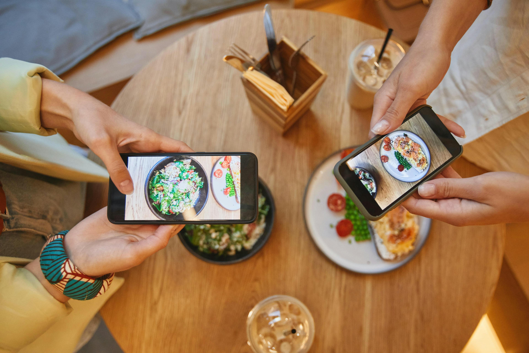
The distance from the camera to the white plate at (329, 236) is 61.1 centimetres.
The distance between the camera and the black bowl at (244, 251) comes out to 60.4 centimetres.
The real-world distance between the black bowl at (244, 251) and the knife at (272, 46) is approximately 35.3 centimetres.
